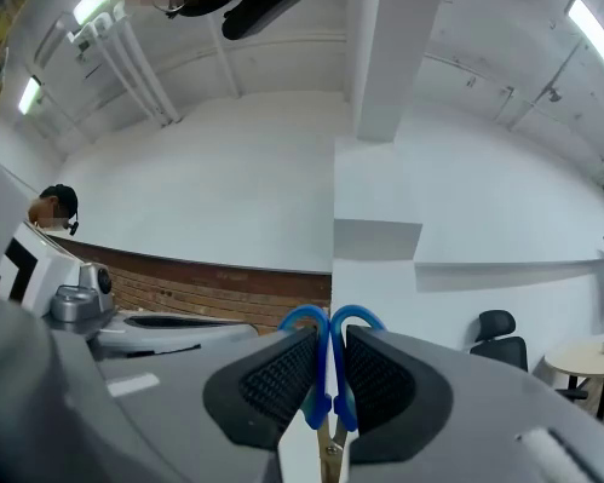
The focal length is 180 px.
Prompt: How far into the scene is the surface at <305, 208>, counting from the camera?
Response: Roughly 100.3 cm.

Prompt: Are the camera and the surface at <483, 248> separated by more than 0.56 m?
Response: Yes

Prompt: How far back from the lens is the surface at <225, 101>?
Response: 151.7 cm or so.

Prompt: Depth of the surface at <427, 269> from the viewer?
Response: 89.4 cm.

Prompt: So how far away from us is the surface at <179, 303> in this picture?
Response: Somewhere near 108.8 cm.

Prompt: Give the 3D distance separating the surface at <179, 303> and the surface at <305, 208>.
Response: ~101.6 cm

